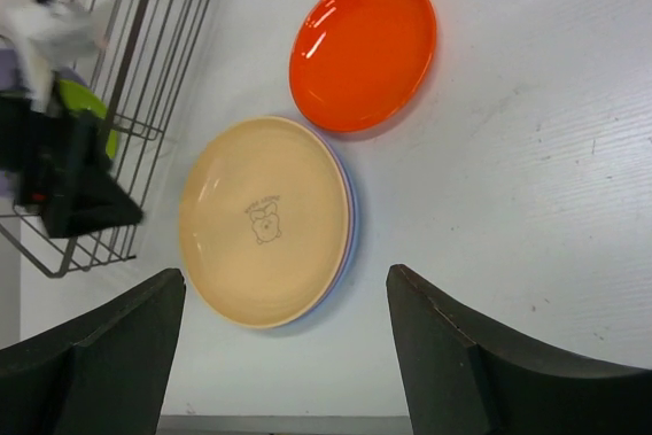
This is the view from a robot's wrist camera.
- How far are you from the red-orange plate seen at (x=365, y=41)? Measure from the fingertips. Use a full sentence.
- Distance from the claw tips to the red-orange plate seen at (x=365, y=41) is estimated at 13.1 in.
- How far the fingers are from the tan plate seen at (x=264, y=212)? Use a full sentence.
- From the end effector fingertips to the tan plate seen at (x=264, y=212) it is 11.9 in.
